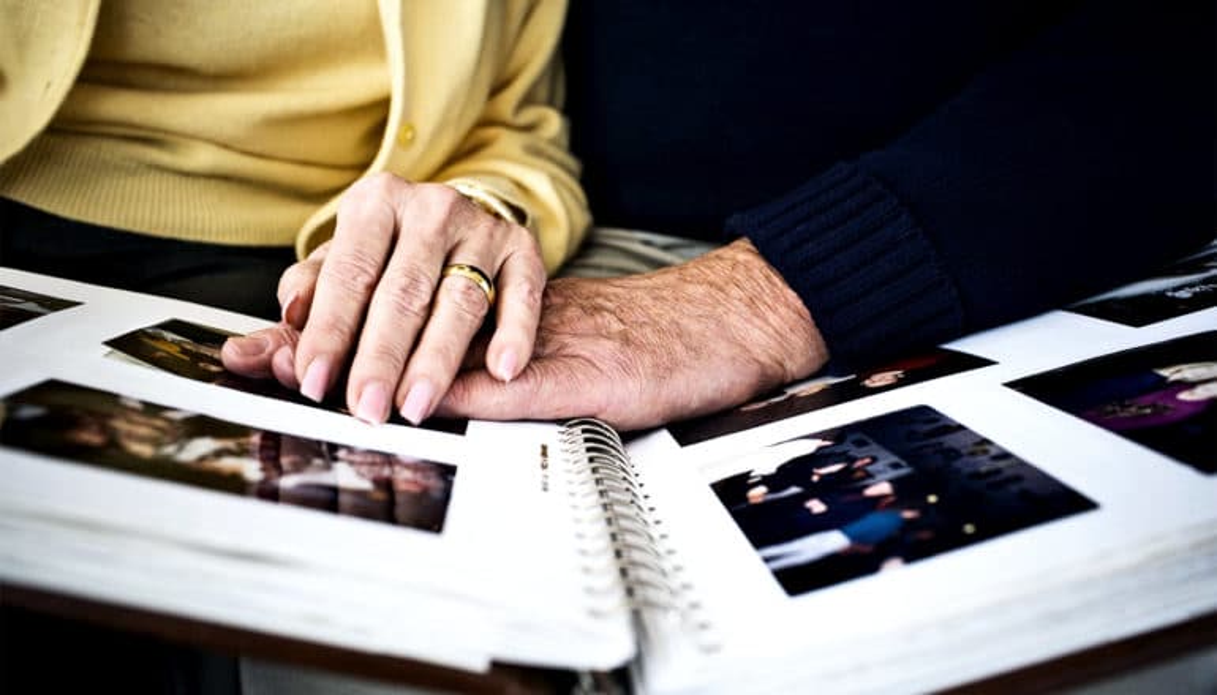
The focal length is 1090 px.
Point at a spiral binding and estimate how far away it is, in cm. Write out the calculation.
Pixel: (625, 534)
Edges: (571, 420), (705, 649)
Apparent size = √((705 - 571)² + (649 - 420)²) = 265 px
True size ≈ 11.0 cm
Distance = focal length · true size / apparent size = 1090 · 11.0 / 265 = 45.2 cm
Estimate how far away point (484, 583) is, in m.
0.397
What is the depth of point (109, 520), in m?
0.380
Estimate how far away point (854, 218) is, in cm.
61.2
